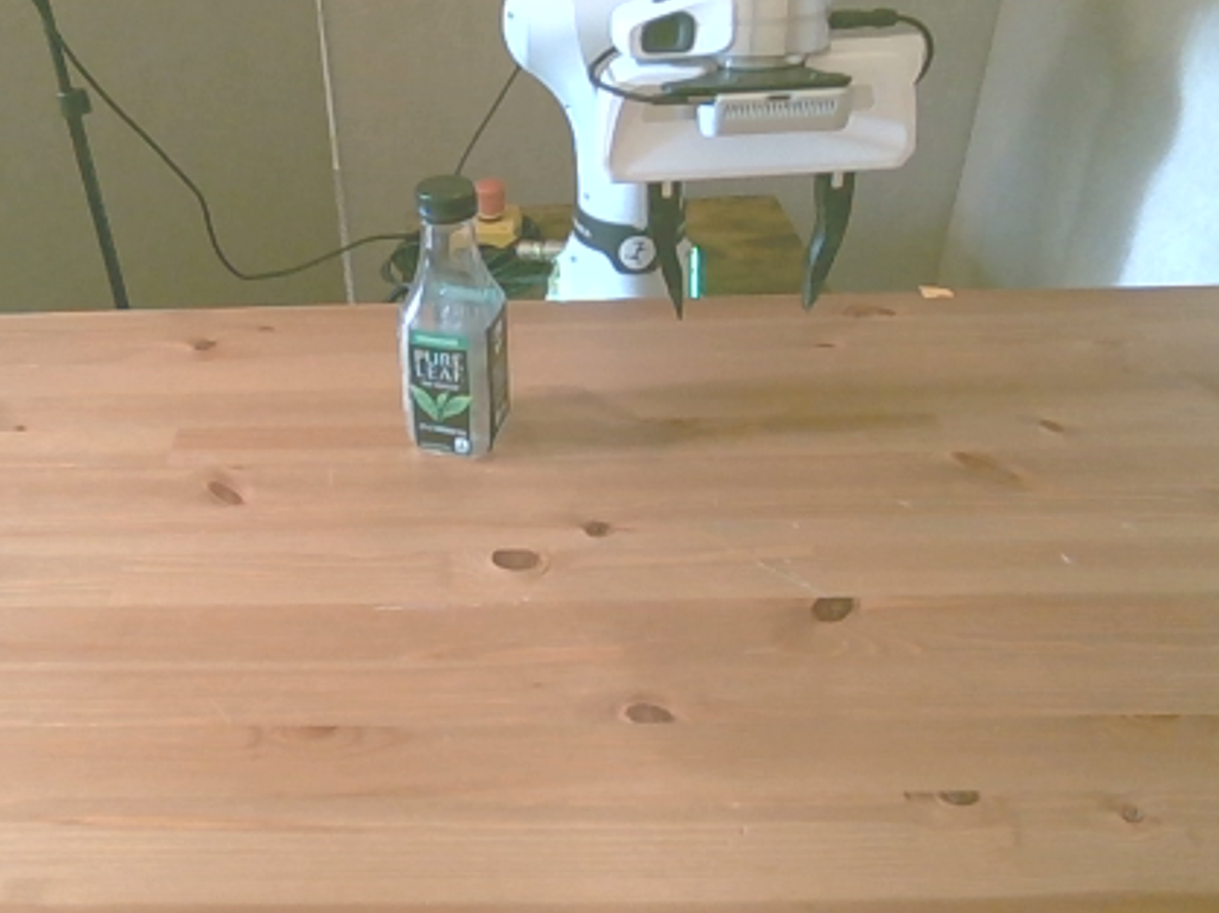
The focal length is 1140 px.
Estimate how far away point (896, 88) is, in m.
0.683
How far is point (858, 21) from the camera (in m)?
0.677
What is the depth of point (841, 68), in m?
0.678
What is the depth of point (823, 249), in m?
0.737
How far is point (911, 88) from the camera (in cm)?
68.2
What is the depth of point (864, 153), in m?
0.701
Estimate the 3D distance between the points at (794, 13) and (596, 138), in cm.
13.3
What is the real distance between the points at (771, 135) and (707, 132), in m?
0.039
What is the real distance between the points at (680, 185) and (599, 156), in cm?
5.8
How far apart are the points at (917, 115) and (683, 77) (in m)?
0.147
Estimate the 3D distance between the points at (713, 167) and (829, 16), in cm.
10.8
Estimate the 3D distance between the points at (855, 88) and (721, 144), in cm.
8.4
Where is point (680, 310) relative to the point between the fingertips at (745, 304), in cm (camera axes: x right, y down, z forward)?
-4.5, 0.5, -0.9
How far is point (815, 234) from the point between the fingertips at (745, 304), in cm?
6.6
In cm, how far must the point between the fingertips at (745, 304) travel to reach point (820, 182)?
9.6
